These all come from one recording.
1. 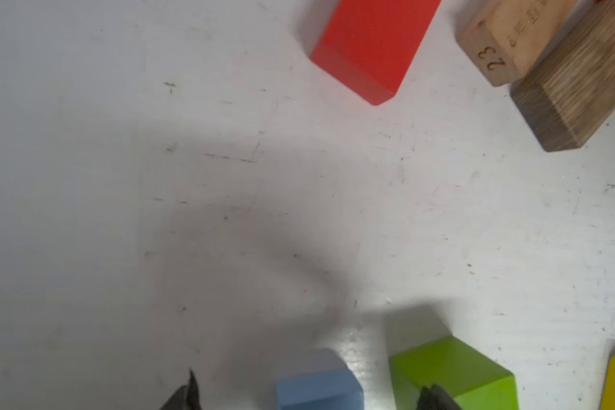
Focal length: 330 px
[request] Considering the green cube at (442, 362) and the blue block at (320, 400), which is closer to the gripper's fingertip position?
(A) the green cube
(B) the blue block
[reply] B
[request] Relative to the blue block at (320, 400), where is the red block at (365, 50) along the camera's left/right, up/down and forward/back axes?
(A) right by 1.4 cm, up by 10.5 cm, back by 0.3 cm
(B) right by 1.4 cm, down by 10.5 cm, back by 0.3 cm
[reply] A
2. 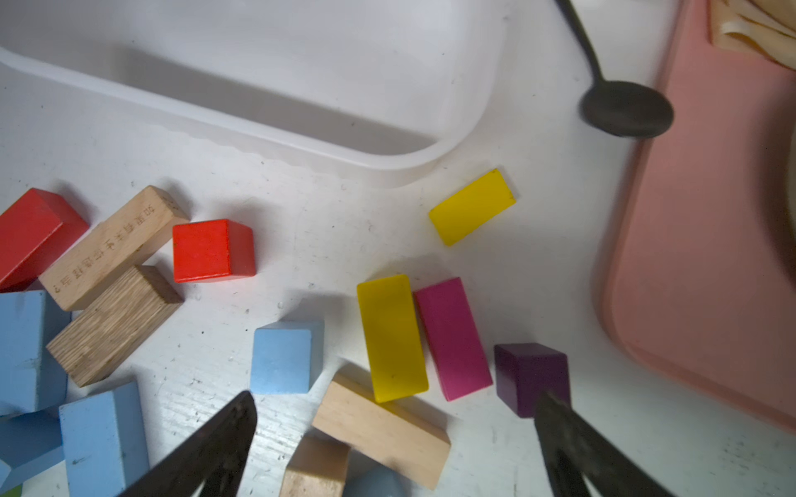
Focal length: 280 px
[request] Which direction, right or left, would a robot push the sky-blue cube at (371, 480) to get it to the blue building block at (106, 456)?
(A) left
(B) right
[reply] A
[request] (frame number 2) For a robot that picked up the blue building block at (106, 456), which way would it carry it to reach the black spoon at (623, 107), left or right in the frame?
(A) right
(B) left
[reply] A
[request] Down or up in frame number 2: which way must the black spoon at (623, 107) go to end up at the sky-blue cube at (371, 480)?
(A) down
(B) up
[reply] A
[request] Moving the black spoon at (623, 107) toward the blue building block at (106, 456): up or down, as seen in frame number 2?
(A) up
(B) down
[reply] B
